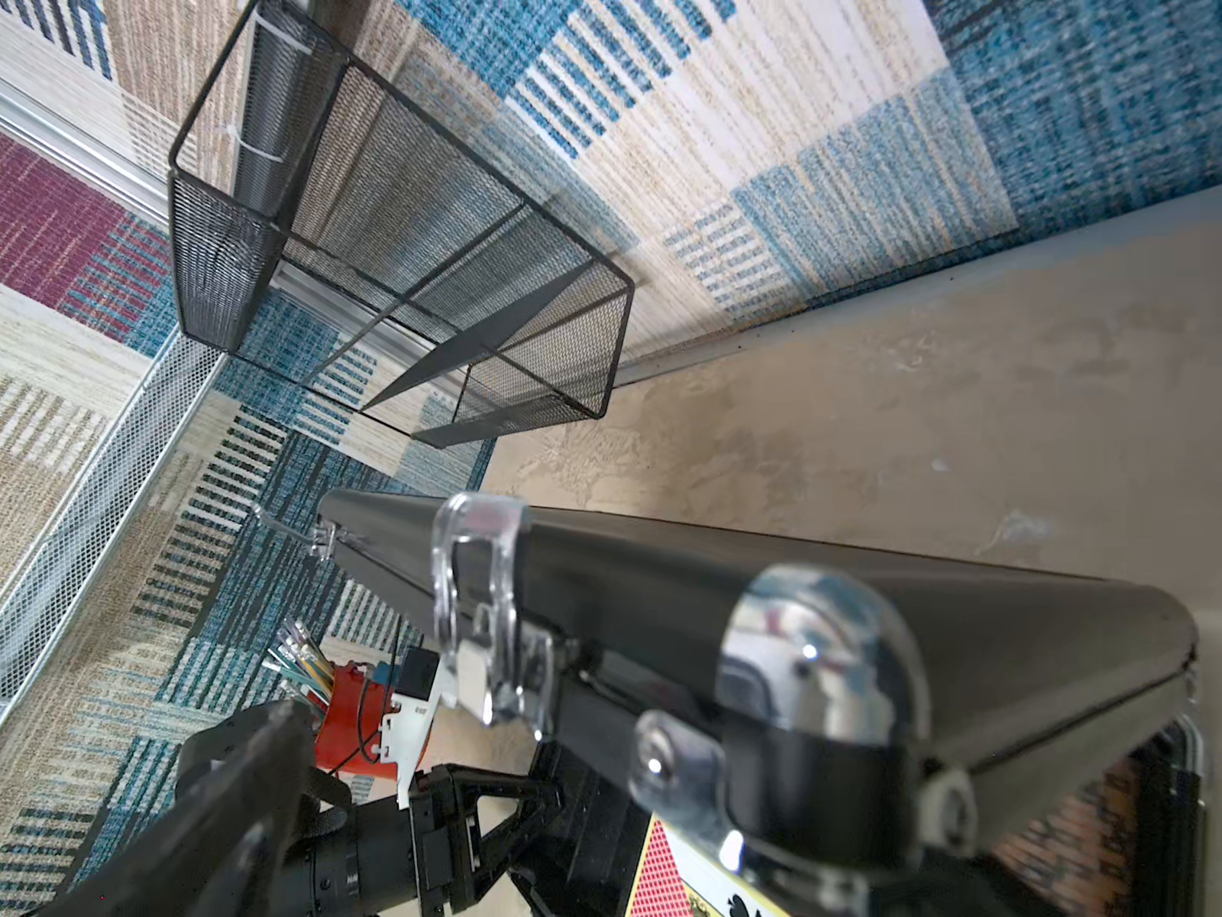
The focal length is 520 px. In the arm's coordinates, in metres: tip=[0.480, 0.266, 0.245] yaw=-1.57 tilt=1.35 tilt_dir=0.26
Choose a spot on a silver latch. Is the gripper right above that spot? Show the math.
Silver latch: at (500, 660)
Going straight down, the gripper lands at: (559, 748)
Offset right in the image ≈ -0.006 m
Offset up in the image ≈ 0.014 m
Image right, in the arm's axes = (cos(yaw), sin(yaw)) = (cos(-1.57), sin(-1.57)) = (0.001, -1.000)
Image up, in the arm's axes = (-sin(yaw), cos(yaw)) = (1.000, 0.001)
Move = offset right × image right + offset up × image up = -0.006 × (0.001, -1.000) + 0.014 × (1.000, 0.001) = (0.014, 0.006) m
Goal = tip + move = (0.480, 0.266) + (0.014, 0.006) = (0.494, 0.272) m
Distance to move = √(0.014² + 0.006²) = 0.015 m
Lined up (within 0.02 m)? 0.015 < 0.02, so yes
